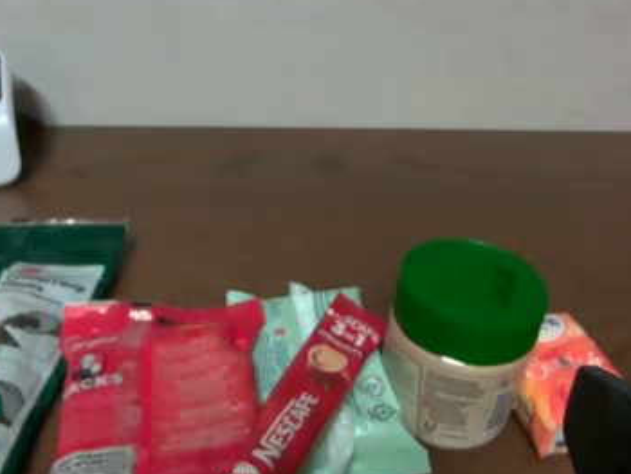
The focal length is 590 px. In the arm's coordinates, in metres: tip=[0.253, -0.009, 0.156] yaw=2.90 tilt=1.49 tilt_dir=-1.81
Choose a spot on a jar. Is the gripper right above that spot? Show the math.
Jar: pixel (469, 307)
Where the gripper would land: below the picture
Error right in the picture ≈ 0.088 m
Error up in the picture ≈ 0.132 m
Picture right, in the arm's axes = (cos(yaw), sin(yaw)) = (cos(2.90), sin(2.90)) = (-0.971, 0.239)
Picture up, in the arm's axes = (-sin(yaw), cos(yaw)) = (-0.239, -0.971)
Move = error right × picture right + error up × picture up = 0.088 × (-0.971, 0.239) + 0.132 × (-0.239, -0.971) = (-0.117, -0.107) m
Goal = tip + move = (0.253, -0.009) + (-0.117, -0.107) = (0.136, -0.116) m
Length of the move = √((-0.117)² + (-0.107)²) = 0.159 m
Lined up (within 0.02 m)? 0.159 ≥ 0.02, so no
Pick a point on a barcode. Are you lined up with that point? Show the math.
Barcode: pixel (502, 410)
Where the gripper would land: below the picture
Error right in the picture ≈ 0.112 m
Error up in the picture ≈ 0.129 m
Picture right, in the arm's axes = (cos(yaw), sin(yaw)) = (cos(2.90), sin(2.90)) = (-0.971, 0.239)
Picture up, in the arm's axes = (-sin(yaw), cos(yaw)) = (-0.239, -0.971)
Move = error right × picture right + error up × picture up = 0.112 × (-0.971, 0.239) + 0.129 × (-0.239, -0.971) = (-0.140, -0.098) m
Goal = tip + move = (0.253, -0.009) + (-0.140, -0.098) = (0.113, -0.107) m
Length of the move = √((-0.140)² + (-0.098)²) = 0.171 m
Lined up (within 0.02 m)? 0.171 ≥ 0.02, so no
